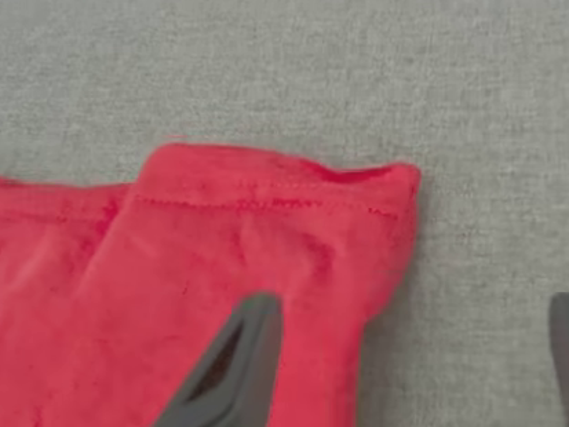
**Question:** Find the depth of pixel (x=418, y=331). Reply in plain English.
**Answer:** That's 0.164 m.

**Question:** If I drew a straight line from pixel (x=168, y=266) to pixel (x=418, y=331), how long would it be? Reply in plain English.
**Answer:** About 0.071 m.

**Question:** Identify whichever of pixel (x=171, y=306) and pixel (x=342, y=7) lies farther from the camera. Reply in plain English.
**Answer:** Pixel (x=342, y=7), it's more distant.

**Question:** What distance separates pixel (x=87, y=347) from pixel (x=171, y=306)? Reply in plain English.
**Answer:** Just about 0.024 m.

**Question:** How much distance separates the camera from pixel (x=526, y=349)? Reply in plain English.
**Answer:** I'd estimate 0.153 m.

